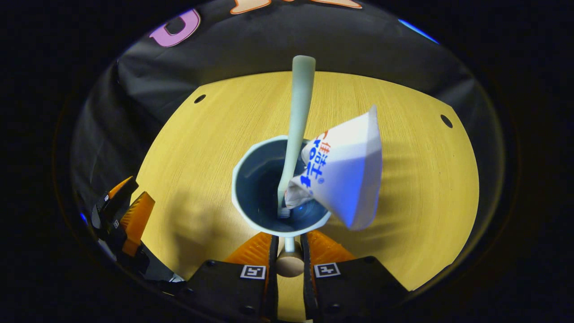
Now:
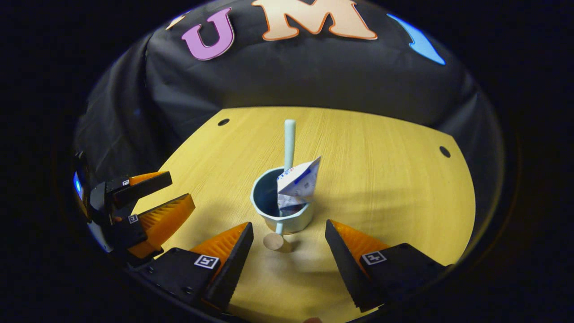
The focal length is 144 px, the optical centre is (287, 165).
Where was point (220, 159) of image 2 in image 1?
[196, 138]
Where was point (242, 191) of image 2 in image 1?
[219, 172]
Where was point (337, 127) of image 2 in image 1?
[325, 90]
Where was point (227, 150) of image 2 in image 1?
[203, 127]
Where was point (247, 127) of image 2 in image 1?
[223, 99]
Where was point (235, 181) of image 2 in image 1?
[213, 161]
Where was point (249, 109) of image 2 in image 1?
[225, 81]
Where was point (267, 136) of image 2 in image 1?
[245, 105]
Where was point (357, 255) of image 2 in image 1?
on the gripper
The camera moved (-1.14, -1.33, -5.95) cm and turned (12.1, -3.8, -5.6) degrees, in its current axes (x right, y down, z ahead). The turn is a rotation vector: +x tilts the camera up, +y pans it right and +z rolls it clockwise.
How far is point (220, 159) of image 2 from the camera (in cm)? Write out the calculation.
In image 1: (196, 138)
Lens distortion: too large to triangulate
Depth: about 43.8 cm
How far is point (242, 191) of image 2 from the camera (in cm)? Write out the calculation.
In image 1: (219, 172)
Lens distortion: small
Corrected for the turn = (219, 172) rotated by (-12.1, 3.8, 5.6) degrees = (227, 196)
Shift in x = 227 - 242 = -15 px
Pixels from centre = 227 - 287 = -60 px
Depth = (focal length * move right - pixels from centre * move ahead) / shift = (144 * (-1.14) - (-60) * (-5.95)) / (-15) = (-164.16 - 357) / (-15) = -521.16 / (-15) = 34.7 cm
